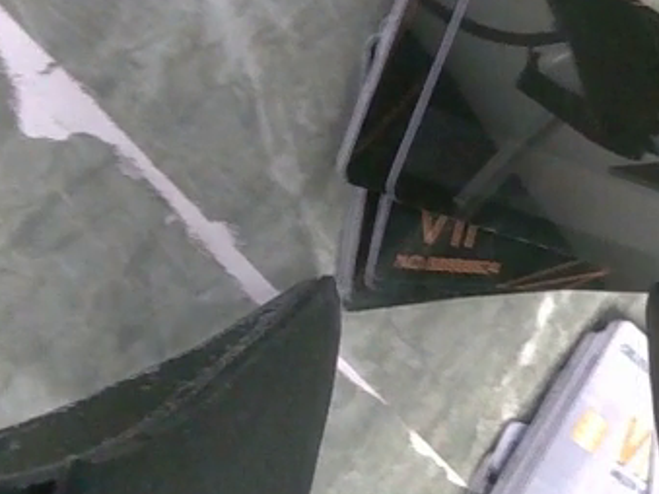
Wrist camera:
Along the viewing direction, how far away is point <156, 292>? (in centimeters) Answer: Point <156, 292> sits about 15.0 cm away.
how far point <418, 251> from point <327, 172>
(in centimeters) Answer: I'd say 2.4 cm.
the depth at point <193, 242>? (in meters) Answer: Looks like 0.150 m.
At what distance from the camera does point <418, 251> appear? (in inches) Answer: It's roughly 6.4 in from the lens.
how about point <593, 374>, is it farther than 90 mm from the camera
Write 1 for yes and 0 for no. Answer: 1
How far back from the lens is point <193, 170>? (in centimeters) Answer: Approximately 14.5 cm.
